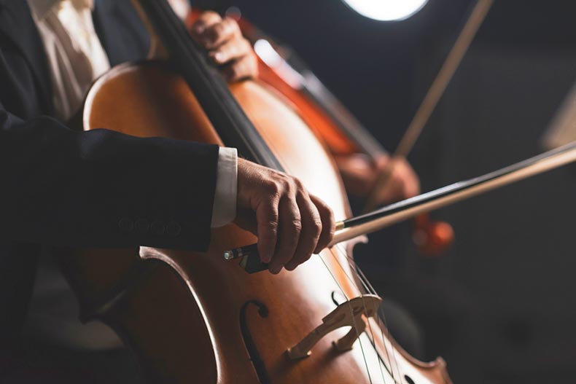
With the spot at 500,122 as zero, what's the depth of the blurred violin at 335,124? -38.7 cm
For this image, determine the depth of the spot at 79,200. 68.8 cm
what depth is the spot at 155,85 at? 84.4 cm
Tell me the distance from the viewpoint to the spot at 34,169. 69.0 cm
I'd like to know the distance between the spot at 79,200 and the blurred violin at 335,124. 72.7 cm
